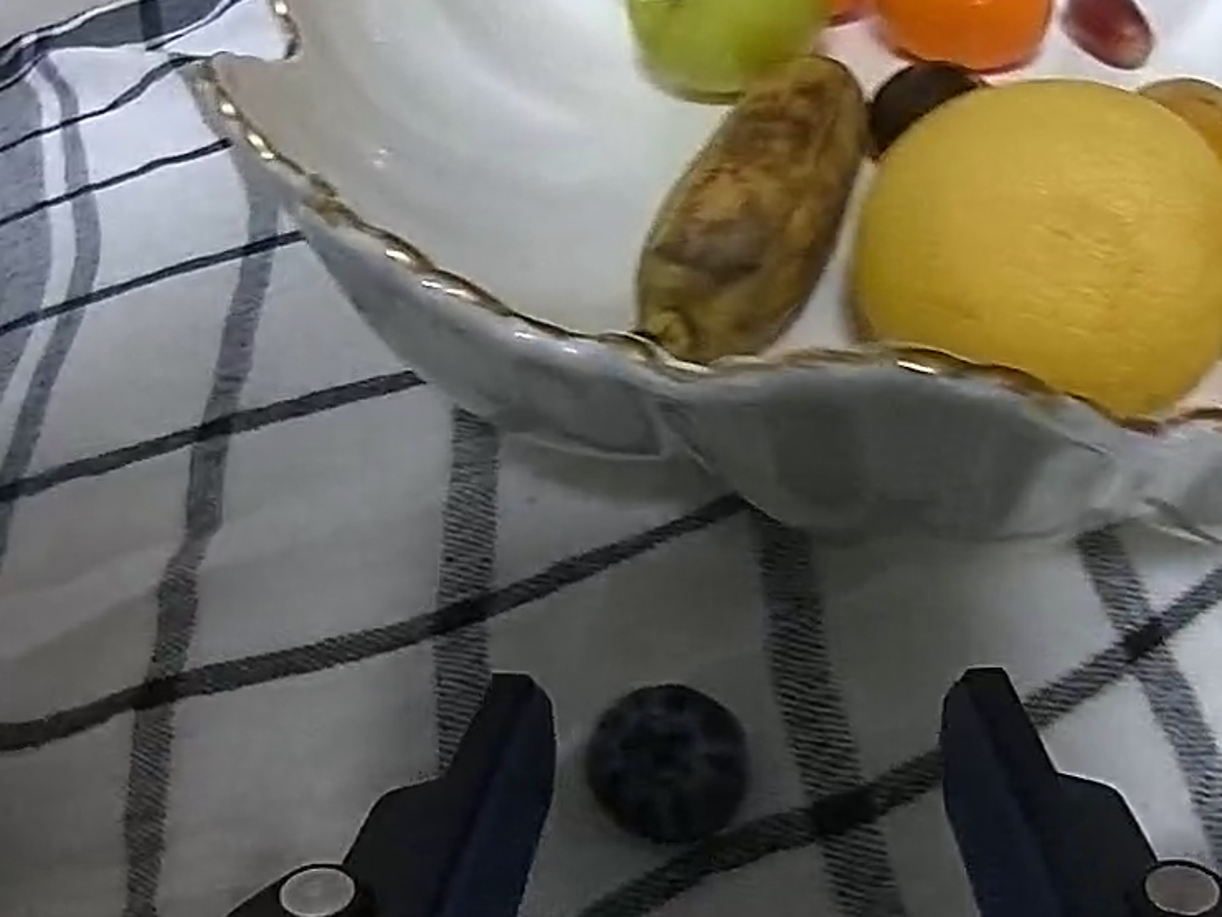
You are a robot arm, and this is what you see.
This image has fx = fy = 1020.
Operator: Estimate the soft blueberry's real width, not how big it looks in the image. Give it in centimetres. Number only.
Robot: 2.2
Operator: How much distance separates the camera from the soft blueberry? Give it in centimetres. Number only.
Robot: 12.4
